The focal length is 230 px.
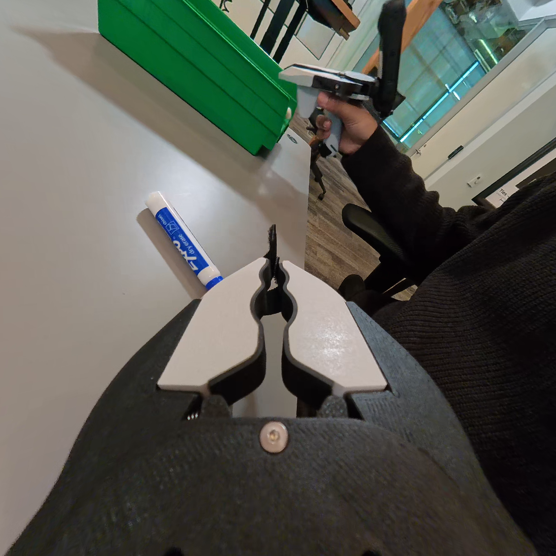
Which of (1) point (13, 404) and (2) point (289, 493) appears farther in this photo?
(1) point (13, 404)

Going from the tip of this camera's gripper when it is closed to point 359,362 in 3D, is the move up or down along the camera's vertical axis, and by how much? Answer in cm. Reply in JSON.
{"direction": "down", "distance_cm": 3.4}

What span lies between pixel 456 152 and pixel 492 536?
136.68 inches

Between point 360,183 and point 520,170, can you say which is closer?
point 360,183

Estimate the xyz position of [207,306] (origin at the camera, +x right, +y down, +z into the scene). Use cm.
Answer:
(-2.8, 1.1, 9.2)

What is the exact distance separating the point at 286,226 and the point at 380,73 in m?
0.28

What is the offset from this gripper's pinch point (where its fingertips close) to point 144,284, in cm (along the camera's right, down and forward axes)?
(-9.4, 1.3, 2.3)

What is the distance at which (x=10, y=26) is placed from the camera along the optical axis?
235 millimetres

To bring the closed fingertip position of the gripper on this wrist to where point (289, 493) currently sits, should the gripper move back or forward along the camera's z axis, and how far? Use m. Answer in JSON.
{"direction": "back", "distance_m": 0.102}

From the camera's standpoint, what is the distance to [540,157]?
0.66 meters

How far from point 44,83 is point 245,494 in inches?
13.91

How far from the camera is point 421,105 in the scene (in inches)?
177.62

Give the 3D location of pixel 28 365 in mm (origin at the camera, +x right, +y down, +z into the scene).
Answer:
(-120, 42, 112)

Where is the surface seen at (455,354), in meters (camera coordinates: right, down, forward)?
(0.174, 0.074, 0.228)

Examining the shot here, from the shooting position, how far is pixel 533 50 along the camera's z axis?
8.187 feet

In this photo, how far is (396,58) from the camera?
328 millimetres

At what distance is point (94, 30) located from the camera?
32.9 centimetres

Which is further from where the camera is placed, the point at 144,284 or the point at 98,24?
the point at 98,24

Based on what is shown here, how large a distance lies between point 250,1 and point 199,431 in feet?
18.20

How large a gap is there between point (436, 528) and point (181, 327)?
3.09 inches

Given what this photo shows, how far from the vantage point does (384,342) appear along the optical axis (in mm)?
77

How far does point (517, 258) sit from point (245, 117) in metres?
0.40

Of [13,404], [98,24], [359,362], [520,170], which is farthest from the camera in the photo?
[520,170]

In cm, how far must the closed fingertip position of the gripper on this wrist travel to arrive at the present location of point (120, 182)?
16.8

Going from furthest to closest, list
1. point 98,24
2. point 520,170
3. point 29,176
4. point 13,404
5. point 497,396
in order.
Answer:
point 520,170, point 98,24, point 497,396, point 29,176, point 13,404

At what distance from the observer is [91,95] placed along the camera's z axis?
9.76 inches

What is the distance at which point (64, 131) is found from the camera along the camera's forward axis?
7.94 inches
